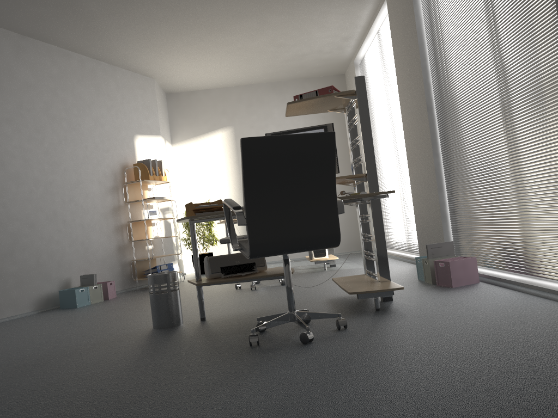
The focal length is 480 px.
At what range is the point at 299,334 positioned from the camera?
262cm

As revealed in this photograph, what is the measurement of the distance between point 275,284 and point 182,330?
1.95m

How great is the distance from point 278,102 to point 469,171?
4704mm

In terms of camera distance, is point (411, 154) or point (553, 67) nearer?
point (553, 67)

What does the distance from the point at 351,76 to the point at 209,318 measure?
5.30 metres

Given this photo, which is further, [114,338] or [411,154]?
[411,154]

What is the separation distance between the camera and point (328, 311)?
3208 millimetres

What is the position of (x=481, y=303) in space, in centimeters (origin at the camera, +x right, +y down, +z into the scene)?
(120, 56, 285)

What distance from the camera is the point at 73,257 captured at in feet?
18.0

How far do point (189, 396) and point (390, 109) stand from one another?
15.7ft

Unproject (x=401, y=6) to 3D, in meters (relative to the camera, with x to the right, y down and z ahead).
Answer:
(1.22, -2.02, 4.81)

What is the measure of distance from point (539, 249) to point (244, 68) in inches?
208

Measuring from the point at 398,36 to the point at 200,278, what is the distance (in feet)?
10.9

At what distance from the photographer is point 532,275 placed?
10.1 feet

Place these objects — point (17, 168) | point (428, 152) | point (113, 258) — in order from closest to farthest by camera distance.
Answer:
point (428, 152), point (17, 168), point (113, 258)

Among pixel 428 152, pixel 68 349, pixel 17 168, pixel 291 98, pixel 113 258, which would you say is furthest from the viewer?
pixel 291 98

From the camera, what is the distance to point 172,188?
7.60 m

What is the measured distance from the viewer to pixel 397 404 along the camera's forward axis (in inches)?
60.0

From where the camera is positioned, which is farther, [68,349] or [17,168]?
[17,168]

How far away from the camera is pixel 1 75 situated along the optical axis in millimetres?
4969

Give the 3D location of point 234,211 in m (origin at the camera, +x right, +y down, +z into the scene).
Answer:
(-0.22, 0.01, 2.43)

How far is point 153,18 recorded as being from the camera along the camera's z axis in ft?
17.1

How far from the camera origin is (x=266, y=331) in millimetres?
2818
